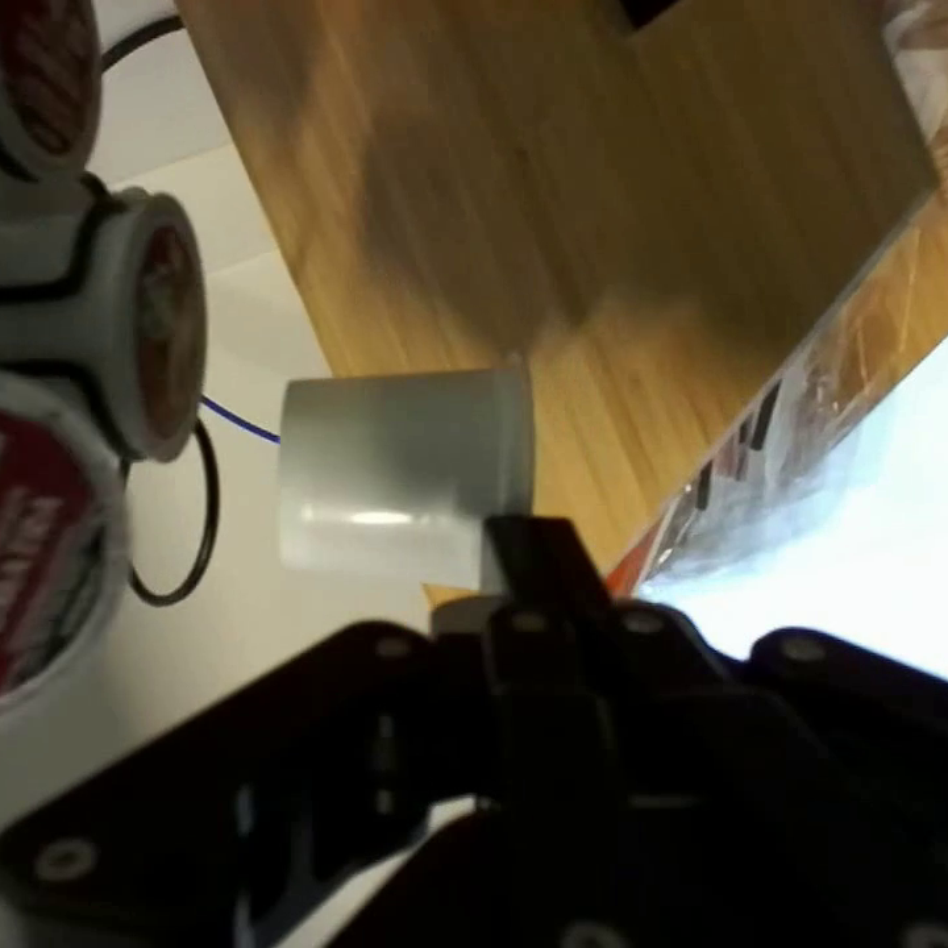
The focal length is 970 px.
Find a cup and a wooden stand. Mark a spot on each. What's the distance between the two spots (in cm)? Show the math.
Cup: pixel (396, 474), depth ≈ 17.7 cm
Wooden stand: pixel (421, 170), depth ≈ 25.7 cm
Difference in the image plane ≈ 8.2 cm
Depth difference = 25.7 − 17.7 = 8.0 cm
Distance = √(difference in the image plane² + depth difference²) = √(8.2² + 8.0²) = 11.5 cm
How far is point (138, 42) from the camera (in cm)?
63.0
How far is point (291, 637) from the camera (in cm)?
88.5
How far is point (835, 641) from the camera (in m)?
0.122
